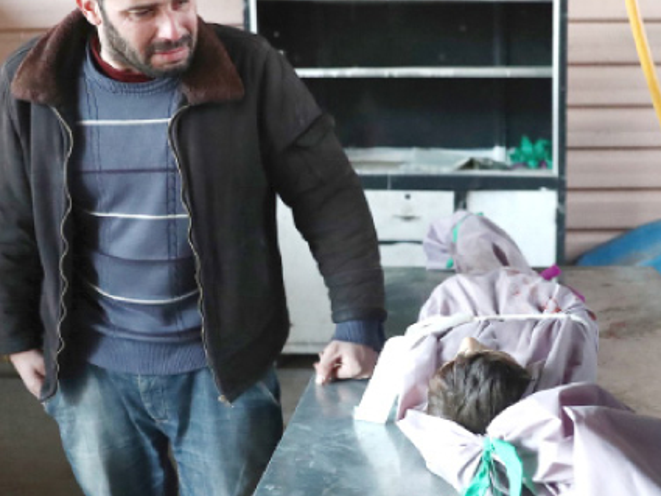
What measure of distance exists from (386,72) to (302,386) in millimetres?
1343

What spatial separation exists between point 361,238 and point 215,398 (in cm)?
40

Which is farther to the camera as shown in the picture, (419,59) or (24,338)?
(419,59)

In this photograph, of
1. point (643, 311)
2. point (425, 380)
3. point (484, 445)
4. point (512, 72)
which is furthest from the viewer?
point (512, 72)

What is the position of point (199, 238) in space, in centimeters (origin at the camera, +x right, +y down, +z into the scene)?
(-23, -2, 169)

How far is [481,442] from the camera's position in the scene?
140 centimetres

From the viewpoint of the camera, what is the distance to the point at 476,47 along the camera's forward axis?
173 inches

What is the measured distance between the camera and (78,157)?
67.0 inches

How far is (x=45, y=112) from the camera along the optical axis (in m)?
1.69

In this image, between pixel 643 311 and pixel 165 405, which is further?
pixel 643 311

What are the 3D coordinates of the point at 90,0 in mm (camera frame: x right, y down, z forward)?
(-401, -414, 1586)

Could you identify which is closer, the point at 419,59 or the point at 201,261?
the point at 201,261

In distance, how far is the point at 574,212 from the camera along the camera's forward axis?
462cm

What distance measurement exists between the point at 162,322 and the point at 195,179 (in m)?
0.28

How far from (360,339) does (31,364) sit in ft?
2.16

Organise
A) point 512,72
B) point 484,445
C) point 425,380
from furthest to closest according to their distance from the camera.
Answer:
1. point 512,72
2. point 425,380
3. point 484,445

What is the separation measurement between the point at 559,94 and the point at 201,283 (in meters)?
2.53

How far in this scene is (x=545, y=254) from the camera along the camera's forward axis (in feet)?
12.9

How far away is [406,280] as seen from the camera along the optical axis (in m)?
2.64

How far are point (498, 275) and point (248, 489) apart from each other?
2.26ft

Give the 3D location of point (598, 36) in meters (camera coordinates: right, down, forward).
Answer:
(1.22, -0.97, 4.44)

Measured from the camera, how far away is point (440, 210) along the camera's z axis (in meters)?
3.93

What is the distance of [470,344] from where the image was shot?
5.28ft
